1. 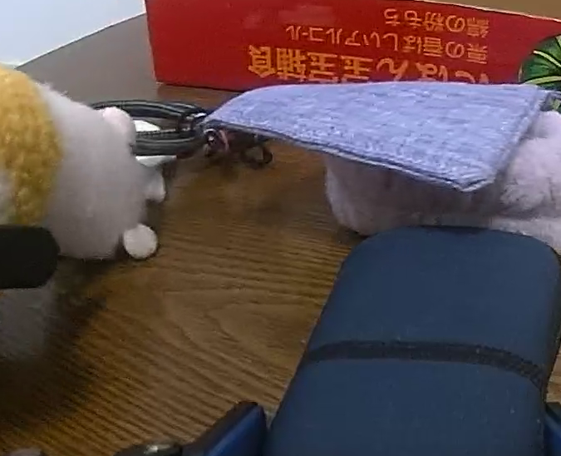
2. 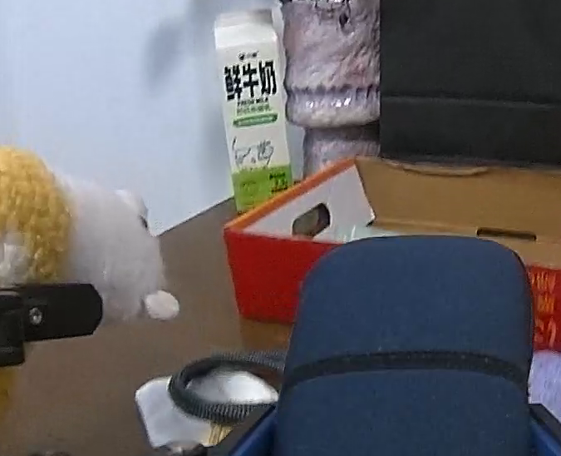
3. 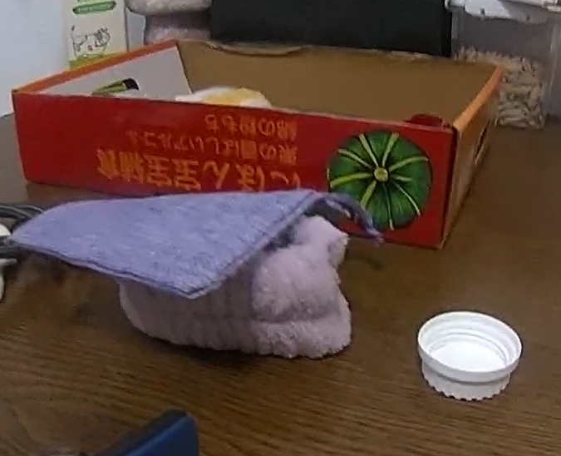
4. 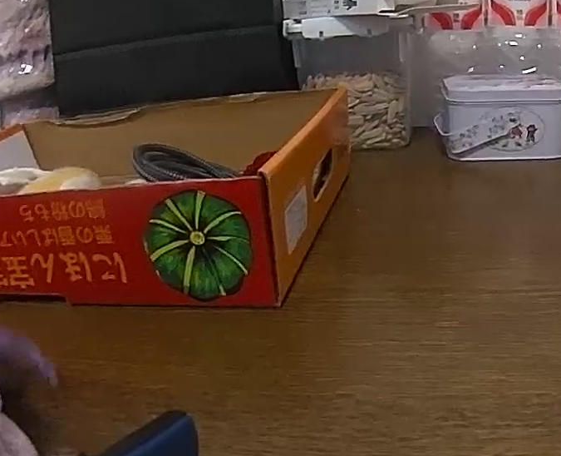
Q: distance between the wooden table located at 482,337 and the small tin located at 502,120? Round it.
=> 0.28 metres.
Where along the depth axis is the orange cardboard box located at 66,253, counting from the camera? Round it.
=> 0.34 metres.
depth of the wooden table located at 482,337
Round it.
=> 0.27 metres.
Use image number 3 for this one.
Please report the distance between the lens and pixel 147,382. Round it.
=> 0.25 metres.
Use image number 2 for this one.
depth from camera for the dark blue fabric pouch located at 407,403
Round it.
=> 0.12 metres.
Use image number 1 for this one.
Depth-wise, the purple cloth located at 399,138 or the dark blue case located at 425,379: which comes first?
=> The dark blue case.
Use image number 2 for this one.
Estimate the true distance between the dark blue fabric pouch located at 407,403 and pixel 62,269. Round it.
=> 0.14 metres.
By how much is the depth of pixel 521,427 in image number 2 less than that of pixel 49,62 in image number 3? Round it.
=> 0.84 metres.
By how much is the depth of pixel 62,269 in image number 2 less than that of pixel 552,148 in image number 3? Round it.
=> 0.31 metres.
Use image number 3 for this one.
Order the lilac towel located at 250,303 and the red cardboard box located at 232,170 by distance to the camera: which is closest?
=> The lilac towel.
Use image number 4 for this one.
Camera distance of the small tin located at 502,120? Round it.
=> 0.49 metres.
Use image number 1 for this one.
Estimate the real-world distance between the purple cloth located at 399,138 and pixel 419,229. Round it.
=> 0.03 metres.
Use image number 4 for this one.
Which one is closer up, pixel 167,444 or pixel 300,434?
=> Pixel 167,444.
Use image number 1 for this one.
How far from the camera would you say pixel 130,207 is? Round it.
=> 0.25 metres.
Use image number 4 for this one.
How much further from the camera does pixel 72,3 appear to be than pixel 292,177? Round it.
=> 0.26 metres.
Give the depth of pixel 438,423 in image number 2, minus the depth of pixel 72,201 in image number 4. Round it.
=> -0.21 metres.
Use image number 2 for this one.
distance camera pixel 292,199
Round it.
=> 0.54 metres.
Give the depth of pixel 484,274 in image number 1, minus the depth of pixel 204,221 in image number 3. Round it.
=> -0.08 metres.
